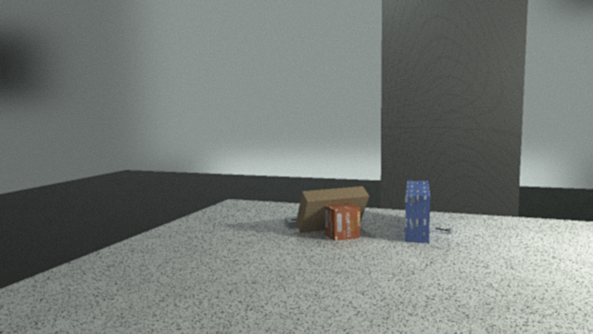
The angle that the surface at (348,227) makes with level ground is 90°.
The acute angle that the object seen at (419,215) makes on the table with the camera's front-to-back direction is 14°.
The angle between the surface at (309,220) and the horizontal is 61°.
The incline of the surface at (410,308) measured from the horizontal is 0°.
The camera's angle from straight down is 83°.
